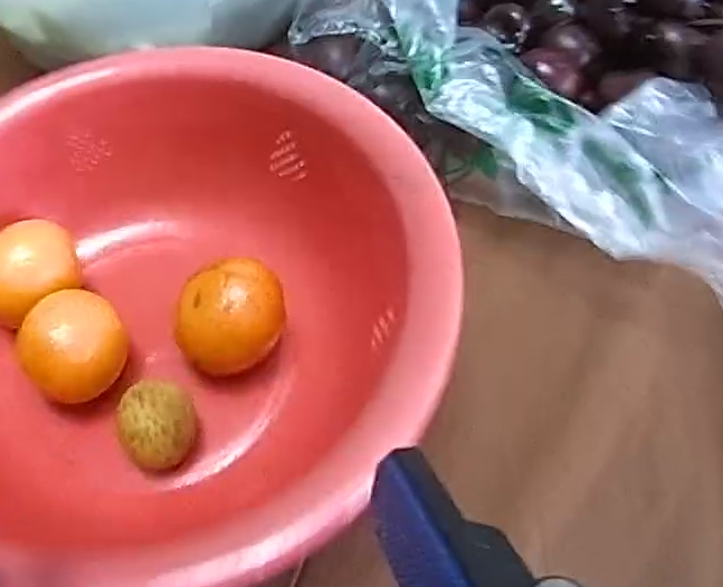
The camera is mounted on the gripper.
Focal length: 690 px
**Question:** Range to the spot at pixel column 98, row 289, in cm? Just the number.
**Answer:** 24.1

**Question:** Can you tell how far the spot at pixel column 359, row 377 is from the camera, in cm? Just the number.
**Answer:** 19.6

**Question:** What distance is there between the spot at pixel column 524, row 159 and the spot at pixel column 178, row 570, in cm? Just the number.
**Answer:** 16.3

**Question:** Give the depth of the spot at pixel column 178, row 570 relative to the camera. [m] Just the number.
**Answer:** 0.136

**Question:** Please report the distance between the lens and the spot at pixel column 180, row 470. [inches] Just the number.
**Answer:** 8.0

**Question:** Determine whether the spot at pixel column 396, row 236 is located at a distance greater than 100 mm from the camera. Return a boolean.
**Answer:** true

